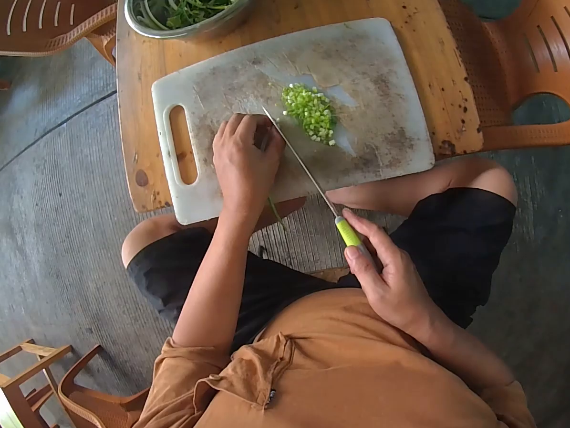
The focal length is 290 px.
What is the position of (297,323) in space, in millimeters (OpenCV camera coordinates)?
(16, 140, 361)

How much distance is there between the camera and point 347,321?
0.343m

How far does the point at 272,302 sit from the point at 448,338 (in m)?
0.334

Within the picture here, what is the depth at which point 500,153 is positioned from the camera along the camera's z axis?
0.871 metres

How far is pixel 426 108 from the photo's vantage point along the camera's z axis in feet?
1.253

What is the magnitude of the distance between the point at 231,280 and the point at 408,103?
0.350 m

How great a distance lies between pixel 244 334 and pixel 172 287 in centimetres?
14.8

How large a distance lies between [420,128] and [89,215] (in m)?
1.315

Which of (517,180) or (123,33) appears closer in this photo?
(123,33)

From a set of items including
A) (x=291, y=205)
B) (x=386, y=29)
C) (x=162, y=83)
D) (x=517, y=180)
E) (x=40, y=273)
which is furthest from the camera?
(x=40, y=273)

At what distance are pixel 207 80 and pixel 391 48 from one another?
284 mm

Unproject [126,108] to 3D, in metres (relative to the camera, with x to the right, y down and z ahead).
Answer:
(-0.277, -0.190, 0.440)

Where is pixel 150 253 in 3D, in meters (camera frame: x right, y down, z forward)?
(-0.237, 0.068, 0.476)

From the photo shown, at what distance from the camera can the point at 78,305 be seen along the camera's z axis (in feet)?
3.920

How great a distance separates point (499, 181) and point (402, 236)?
0.201m

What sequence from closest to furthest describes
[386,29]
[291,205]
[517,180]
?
[386,29]
[291,205]
[517,180]

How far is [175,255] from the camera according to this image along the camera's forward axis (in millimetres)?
484

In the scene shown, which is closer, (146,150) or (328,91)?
(328,91)

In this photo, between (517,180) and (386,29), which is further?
(517,180)

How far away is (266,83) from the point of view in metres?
0.399

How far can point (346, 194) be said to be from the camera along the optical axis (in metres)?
0.719

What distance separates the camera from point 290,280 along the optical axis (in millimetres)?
575

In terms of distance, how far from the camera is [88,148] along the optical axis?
42.70 inches
